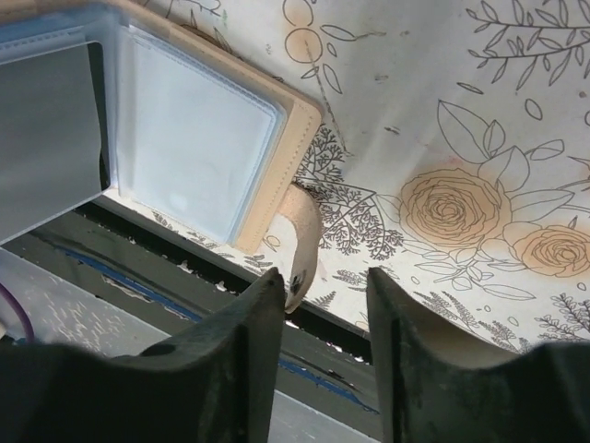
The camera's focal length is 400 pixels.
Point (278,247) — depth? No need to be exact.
21 centimetres
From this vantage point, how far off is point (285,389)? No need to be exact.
34 centimetres
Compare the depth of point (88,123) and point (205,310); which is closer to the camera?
point (88,123)
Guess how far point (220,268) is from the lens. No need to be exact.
25 centimetres
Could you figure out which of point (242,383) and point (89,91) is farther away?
point (89,91)
